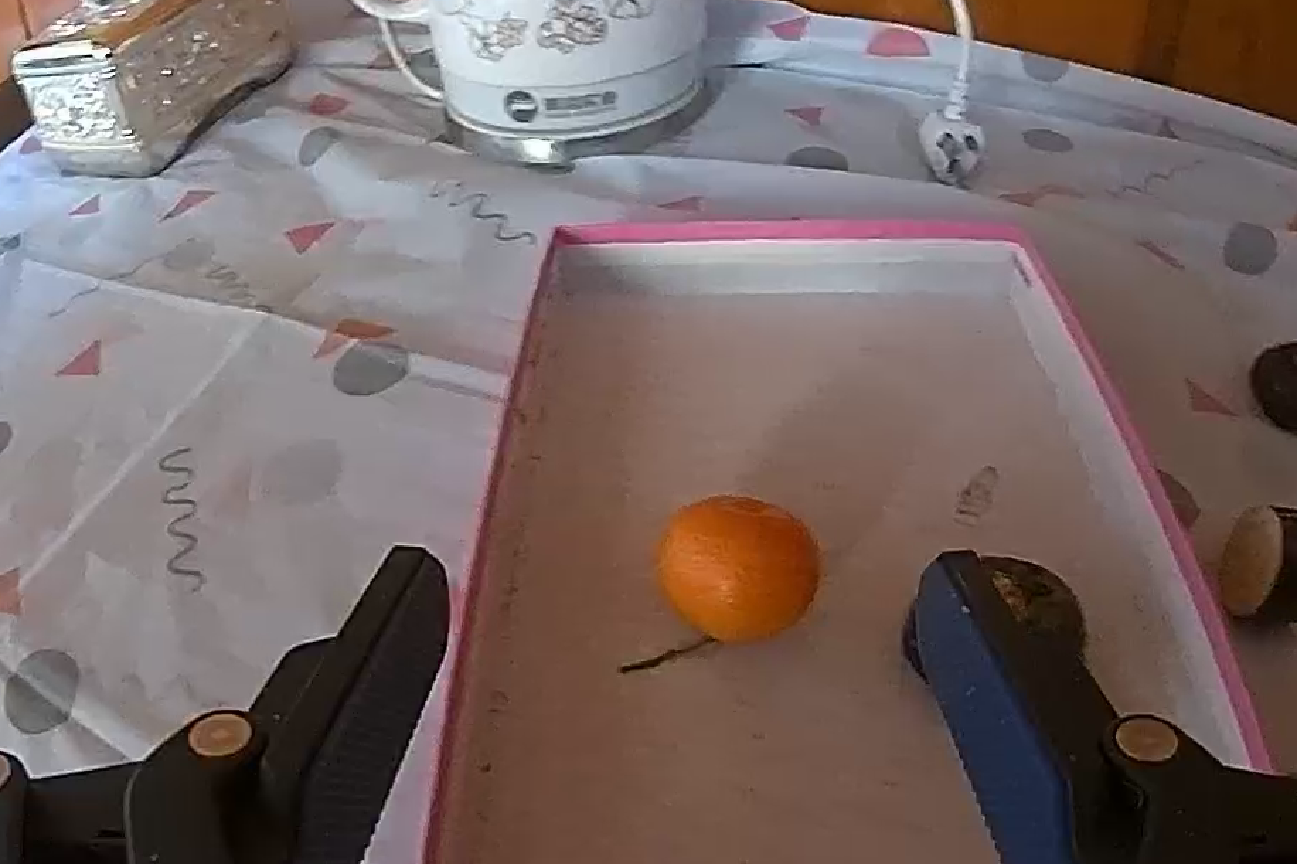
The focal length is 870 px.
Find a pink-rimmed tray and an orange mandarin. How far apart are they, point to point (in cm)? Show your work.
Pink-rimmed tray: at (533, 363), depth ≈ 28.2 cm
Orange mandarin: at (738, 568), depth ≈ 20.3 cm
Gap across the image ≈ 7.7 cm
Depth gap = 28.2 − 20.3 = 7.9 cm
Straight-line distance = √(gap across the image² + depth gap²) = √(7.7² + 7.9²) = 11.0 cm
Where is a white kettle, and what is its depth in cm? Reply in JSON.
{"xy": [568, 9], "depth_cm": 38.5}
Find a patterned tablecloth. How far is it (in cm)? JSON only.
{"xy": [122, 391], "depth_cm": 30.2}
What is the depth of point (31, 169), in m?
0.479
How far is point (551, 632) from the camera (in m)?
0.220
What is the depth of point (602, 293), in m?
0.334
